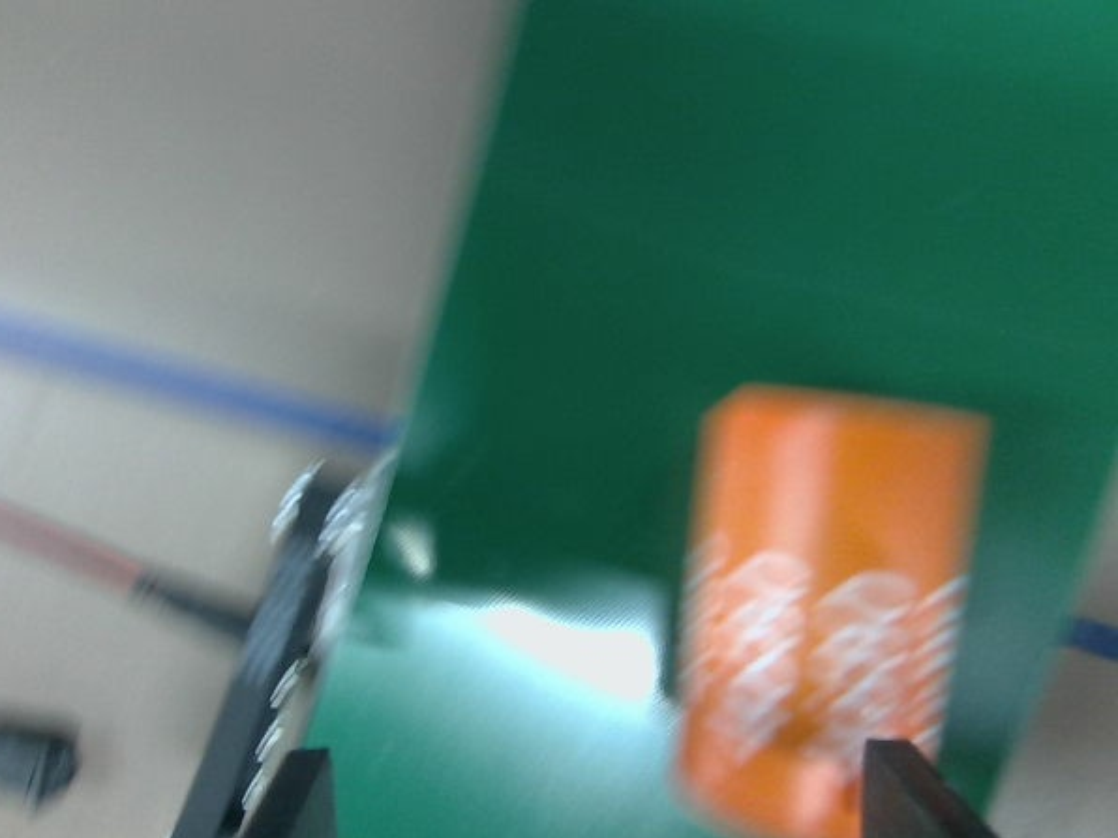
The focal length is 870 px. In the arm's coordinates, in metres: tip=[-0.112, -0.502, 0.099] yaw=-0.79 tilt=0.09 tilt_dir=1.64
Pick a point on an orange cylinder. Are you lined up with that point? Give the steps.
Orange cylinder: at (837, 497)
Where the gripper would land: (590, 700)
Offset right in the picture ~ 0.048 m
Offset up in the picture ~ 0.047 m
Picture right, in the arm's axes = (cos(yaw), sin(yaw)) = (cos(-0.79), sin(-0.79)) = (0.704, -0.710)
Picture up, in the arm's axes = (-sin(yaw), cos(yaw)) = (0.710, 0.704)
Move = offset right * picture right + offset up * picture up = 0.048 * (0.704, -0.710) + 0.047 * (0.710, 0.704) = (0.067, -0.001) m
Goal = tip + move = (-0.112, -0.502) + (0.067, -0.001) = (-0.045, -0.503) m
Distance to move = sqrt(0.067**2 + (-0.001)**2) = 0.067 m
Lined up (within 0.02 m)? 0.067 >= 0.02, so no
